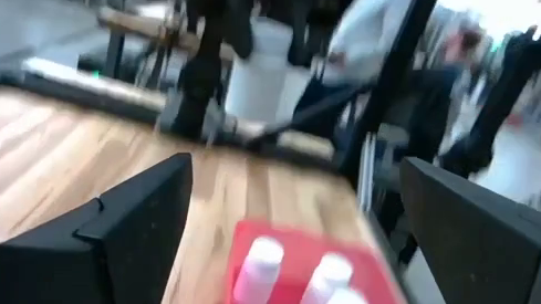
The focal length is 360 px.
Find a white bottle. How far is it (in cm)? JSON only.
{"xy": [258, 275], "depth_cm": 37.8}
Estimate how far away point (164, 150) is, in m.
0.67
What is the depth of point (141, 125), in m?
0.73
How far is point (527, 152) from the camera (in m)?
4.14
